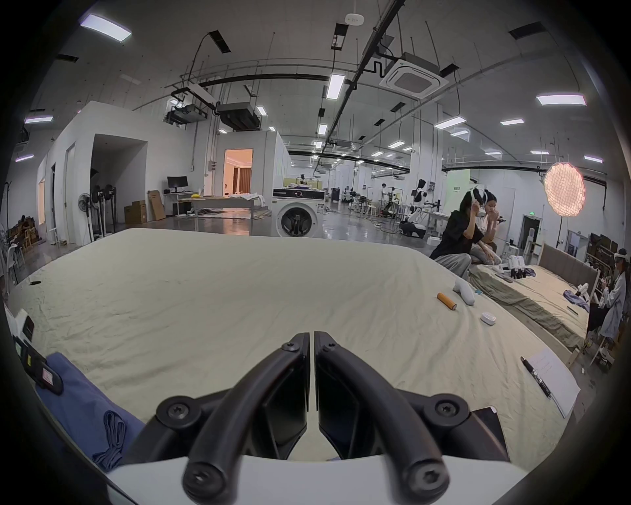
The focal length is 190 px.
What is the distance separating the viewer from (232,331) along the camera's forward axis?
0.31 meters

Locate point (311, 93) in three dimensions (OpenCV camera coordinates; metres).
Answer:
(-0.189, -6.578, 5.862)

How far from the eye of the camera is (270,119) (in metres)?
7.27

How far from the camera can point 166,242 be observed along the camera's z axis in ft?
2.38

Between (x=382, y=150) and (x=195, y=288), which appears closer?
(x=195, y=288)

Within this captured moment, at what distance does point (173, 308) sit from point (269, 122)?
381.33 inches

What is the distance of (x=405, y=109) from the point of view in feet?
19.21

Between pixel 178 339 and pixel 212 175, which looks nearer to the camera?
pixel 178 339

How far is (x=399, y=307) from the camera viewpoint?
430 millimetres

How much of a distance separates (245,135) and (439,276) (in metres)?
7.37

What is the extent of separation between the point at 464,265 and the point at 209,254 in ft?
5.84

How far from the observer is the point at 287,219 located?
2.13 meters

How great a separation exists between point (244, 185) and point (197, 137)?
262.2 centimetres

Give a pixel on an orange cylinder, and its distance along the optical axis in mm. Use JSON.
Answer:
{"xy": [446, 300], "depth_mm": 450}

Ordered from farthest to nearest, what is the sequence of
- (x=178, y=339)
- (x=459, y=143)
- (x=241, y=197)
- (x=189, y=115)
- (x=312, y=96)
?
(x=459, y=143)
(x=312, y=96)
(x=189, y=115)
(x=241, y=197)
(x=178, y=339)

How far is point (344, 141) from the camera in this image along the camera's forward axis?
7295 millimetres

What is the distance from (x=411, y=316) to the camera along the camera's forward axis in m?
0.40

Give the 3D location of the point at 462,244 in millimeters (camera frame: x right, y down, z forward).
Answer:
(1393, -86, 1420)
